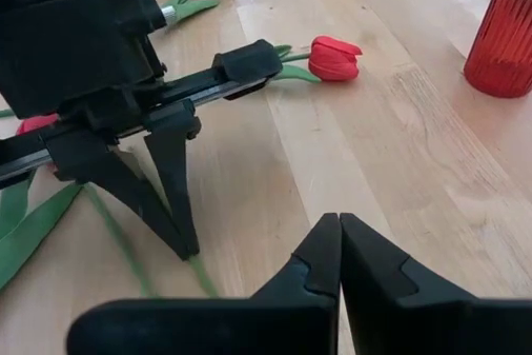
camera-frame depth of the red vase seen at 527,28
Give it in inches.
Maybe 9.2 inches.
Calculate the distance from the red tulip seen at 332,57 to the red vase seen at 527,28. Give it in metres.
0.140 metres
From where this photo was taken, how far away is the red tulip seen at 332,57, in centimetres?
I'd estimate 28.2 centimetres.
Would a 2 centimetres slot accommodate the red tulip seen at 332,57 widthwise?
No
